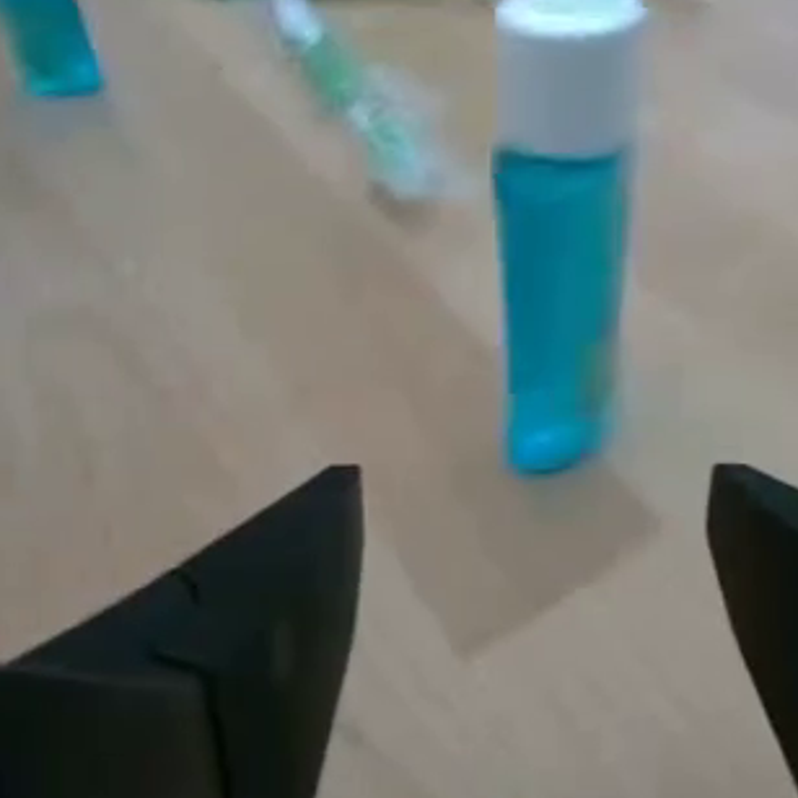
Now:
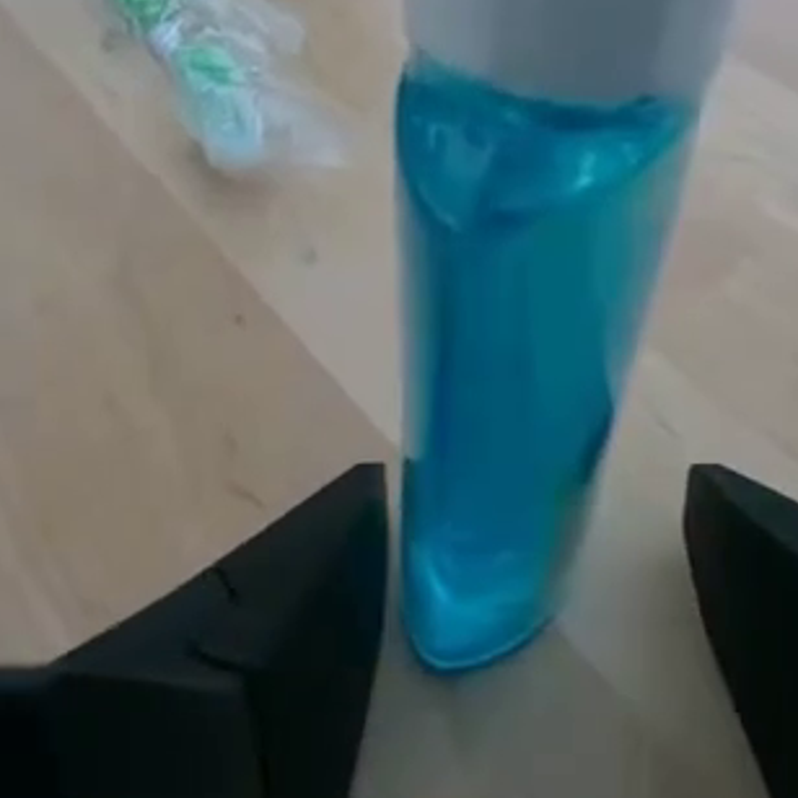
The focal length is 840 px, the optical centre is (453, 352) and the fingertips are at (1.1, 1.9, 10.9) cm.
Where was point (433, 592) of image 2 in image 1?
[519, 429]
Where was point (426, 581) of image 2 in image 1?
[516, 424]
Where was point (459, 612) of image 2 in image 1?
[534, 439]
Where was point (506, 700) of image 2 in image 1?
[567, 494]
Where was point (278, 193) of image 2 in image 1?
[436, 213]
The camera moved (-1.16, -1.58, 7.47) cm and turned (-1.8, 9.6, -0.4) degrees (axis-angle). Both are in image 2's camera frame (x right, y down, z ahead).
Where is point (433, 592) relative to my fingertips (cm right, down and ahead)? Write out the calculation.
Match in image 1: (519, 429)
Lens distortion: small
With the camera's turn undone = (519, 429) rotated by (1.8, -9.6, 0.4) degrees = (377, 402)
Disparity in y = 402 - 592 = -190 px
Pixels from centre = 402 - 352 = 50 px
Depth = (focal length * move down - pixels from centre * move ahead) / disparity = (840 * (-1.58) - 50 * 7.47) / (-190) = (-1327.2 - 373.5) / (-190) = -1700.7 / (-190) = 9.0 cm
Right of the camera = (x - centre x) * depth / focal length = (433 - 453) * 9.0 / 840 = -0.2 cm
Down from the camera = (y - centre y) * depth / focal length = (592 - 352) * 9.0 / 840 = 2.6 cm
Offset = (right, down, depth) - fingertips = (-0.2, 2.6, 9.0) - (1.1, 1.9, 10.9) = (-1.3, 0.7, -1.9) cm
Between the fingers? yes
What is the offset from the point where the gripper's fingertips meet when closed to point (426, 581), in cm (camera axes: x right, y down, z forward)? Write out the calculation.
Match in image 1: (516, 424)
Lens distortion: small
With the camera's turn undone = (516, 424) rotated by (1.8, -9.6, 0.4) degrees = (375, 397)
Disparity in y = 397 - 581 = -184 px
Pixels from centre = 397 - 352 = 45 px
Depth = (focal length * move down - pixels from centre * move ahead) / disparity = (840 * (-1.58) - 45 * 7.47) / (-184) = (-1327.2 - 336.15) / (-184) = -1663.35 / (-184) = 9.0 cm
Right of the camera = (x - centre x) * depth / focal length = (426 - 453) * 9.0 / 840 = -0.3 cm
Down from the camera = (y - centre y) * depth / focal length = (581 - 352) * 9.0 / 840 = 2.5 cm
Offset = (right, down, depth) - fingertips = (-0.3, 2.5, 9.0) - (1.1, 1.9, 10.9) = (-1.4, 0.6, -1.9) cm
Between the fingers? yes
